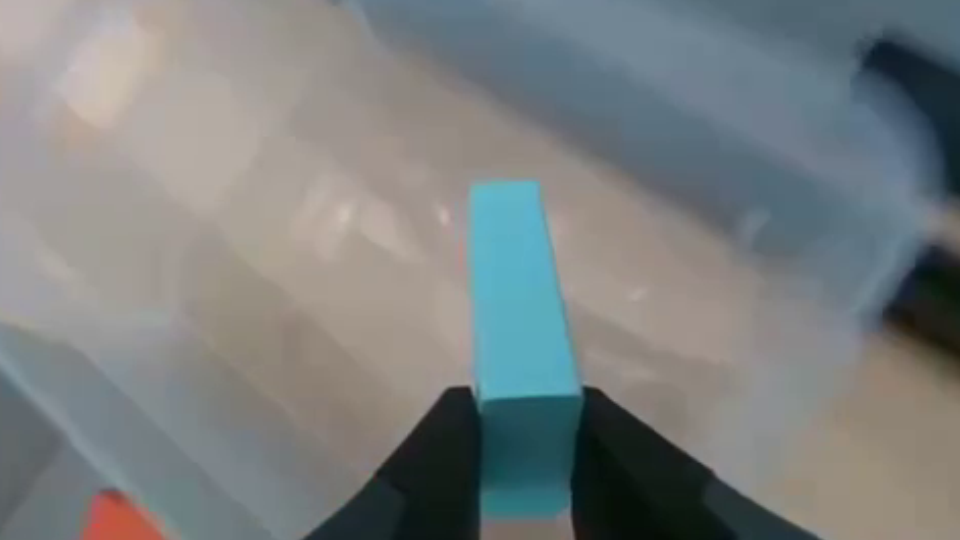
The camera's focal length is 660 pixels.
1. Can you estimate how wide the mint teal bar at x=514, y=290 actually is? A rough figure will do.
~15 millimetres
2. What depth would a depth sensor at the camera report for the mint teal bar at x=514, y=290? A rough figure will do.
~112 millimetres
